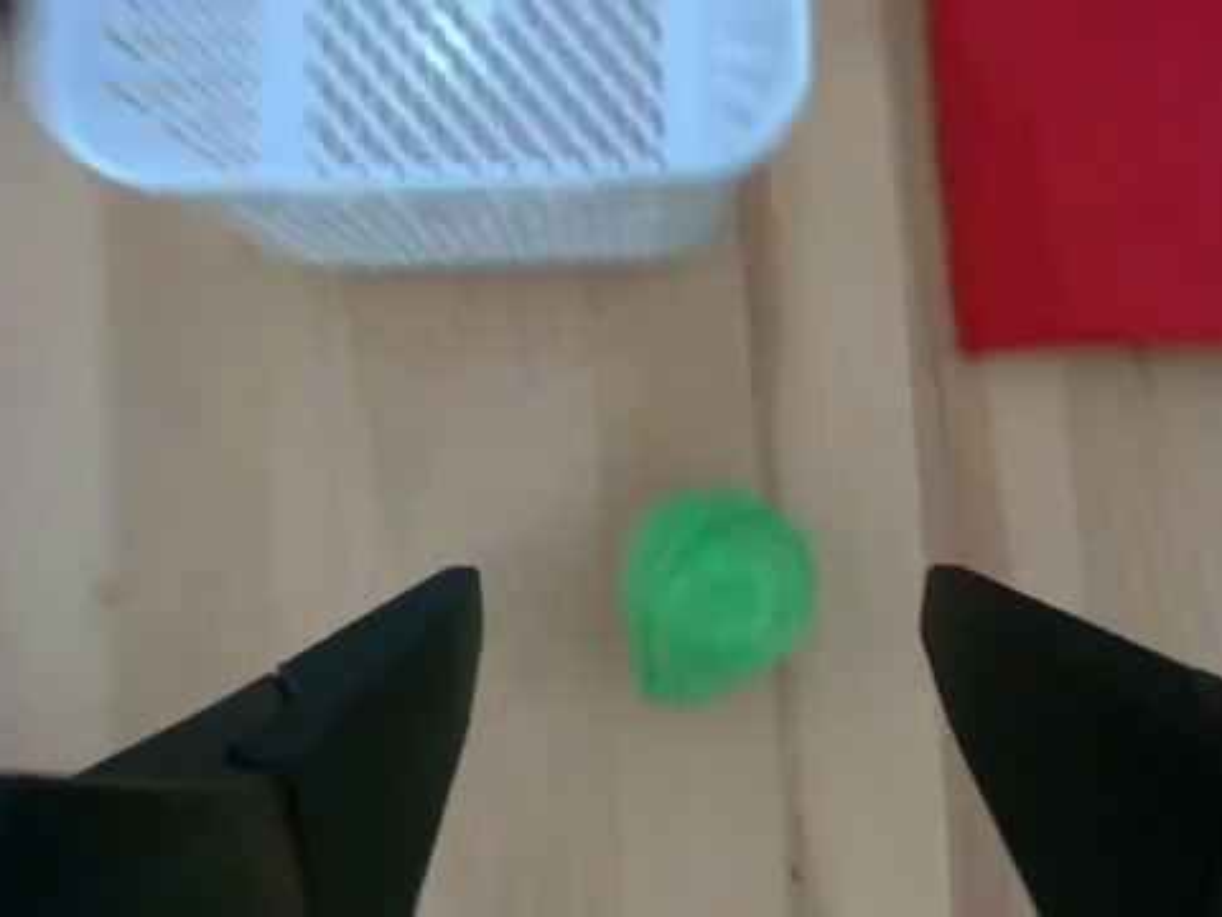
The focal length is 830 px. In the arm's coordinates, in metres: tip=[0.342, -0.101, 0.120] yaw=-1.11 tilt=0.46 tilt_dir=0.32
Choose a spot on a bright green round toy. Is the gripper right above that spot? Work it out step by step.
Bright green round toy: pixel (719, 592)
Spot straight below the gripper: (652, 584)
Gap right in the image ≈ 0.016 m
Gap up in the image ≈ -0.002 m
Image right, in the arm's axes = (cos(yaw), sin(yaw)) = (cos(-1.11), sin(-1.11)) = (0.445, -0.896)
Image up, in the arm's axes = (-sin(yaw), cos(yaw)) = (0.896, 0.445)
Move = gap right × image right + gap up × image up = 0.016 × (0.445, -0.896) + (-0.002) × (0.896, 0.445) = (0.005, -0.015) m
Goal = tip + move = (0.342, -0.101) + (0.005, -0.015) = (0.347, -0.116) m
Distance to move = √(0.005² + (-0.015)²) = 0.016 m
Lined up (within 0.02 m)? 0.016 < 0.02, so yes
